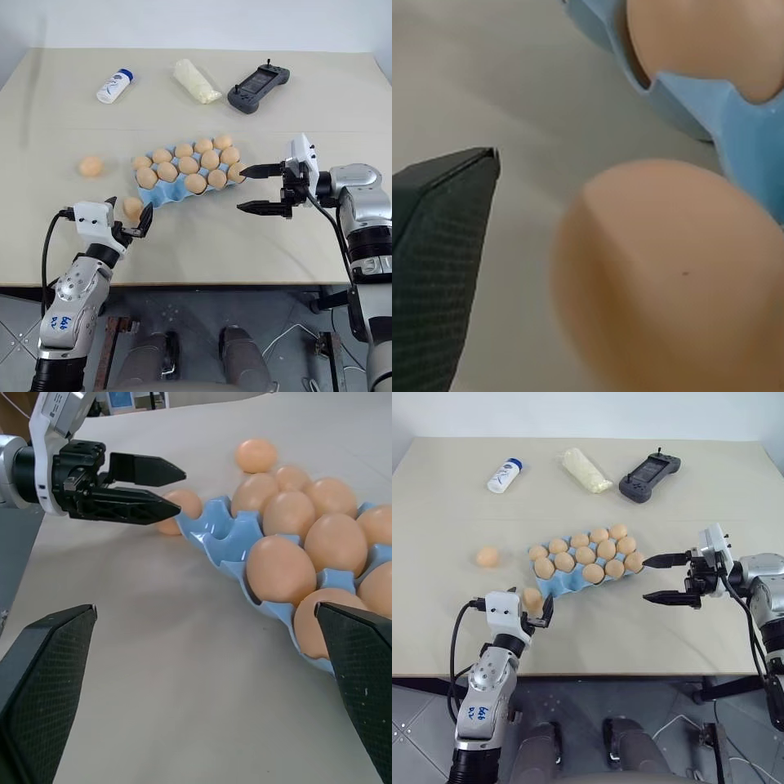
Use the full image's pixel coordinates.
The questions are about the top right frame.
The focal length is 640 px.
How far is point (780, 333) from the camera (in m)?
0.098
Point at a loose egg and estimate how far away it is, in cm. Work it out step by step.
Location: (681, 295)
Edge pixels: (602, 380), (766, 215)
Span in the image = sqrt((766 - 602)**2 + (380 - 215)**2) = 233 px
True span ~ 3.8 cm
Depth = focal length * true span / span in the image = 640 * 3.8 / 233 = 10.4 cm
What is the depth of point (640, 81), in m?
0.168
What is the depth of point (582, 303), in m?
0.103
